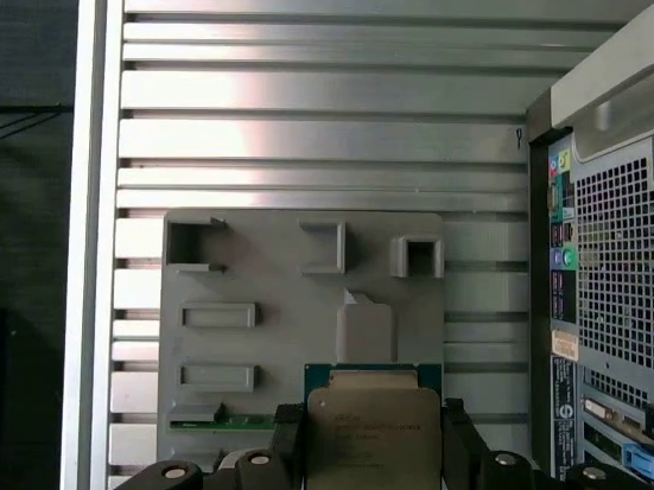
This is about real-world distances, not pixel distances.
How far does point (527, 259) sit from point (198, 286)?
10.19 inches

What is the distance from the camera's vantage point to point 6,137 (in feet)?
4.129

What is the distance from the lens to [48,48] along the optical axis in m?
1.277

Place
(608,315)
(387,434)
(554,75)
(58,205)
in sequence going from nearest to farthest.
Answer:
(387,434)
(608,315)
(554,75)
(58,205)

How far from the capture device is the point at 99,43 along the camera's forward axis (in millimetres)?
383

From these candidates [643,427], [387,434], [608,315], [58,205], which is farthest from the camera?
[58,205]

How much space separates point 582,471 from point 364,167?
0.294 meters

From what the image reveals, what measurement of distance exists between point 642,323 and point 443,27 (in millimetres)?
268

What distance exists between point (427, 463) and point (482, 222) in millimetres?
257

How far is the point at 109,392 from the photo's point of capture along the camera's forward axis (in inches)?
14.67

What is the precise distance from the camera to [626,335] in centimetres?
25.8

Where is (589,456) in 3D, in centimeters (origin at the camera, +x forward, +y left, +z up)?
(32.9, -18.7, -15.1)

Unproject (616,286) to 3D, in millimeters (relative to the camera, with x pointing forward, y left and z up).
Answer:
(267, -169, -24)

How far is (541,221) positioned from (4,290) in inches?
52.44

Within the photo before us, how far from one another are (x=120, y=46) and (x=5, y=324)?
44.01 inches

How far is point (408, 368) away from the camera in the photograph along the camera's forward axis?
0.169 m

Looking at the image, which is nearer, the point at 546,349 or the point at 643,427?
the point at 643,427

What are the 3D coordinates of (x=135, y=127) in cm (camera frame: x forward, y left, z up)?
(38.0, 15.3, 9.4)

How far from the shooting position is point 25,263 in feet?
4.052

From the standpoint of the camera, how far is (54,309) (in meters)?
1.225

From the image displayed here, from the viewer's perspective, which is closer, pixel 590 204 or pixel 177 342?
pixel 590 204

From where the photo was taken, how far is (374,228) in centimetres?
36.7
